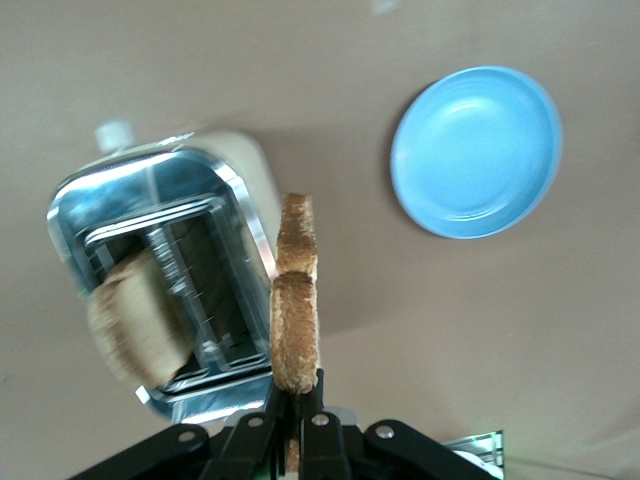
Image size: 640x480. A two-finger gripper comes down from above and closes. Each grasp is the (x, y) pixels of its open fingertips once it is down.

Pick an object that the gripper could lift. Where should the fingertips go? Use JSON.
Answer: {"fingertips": [[91, 329], [175, 323]]}

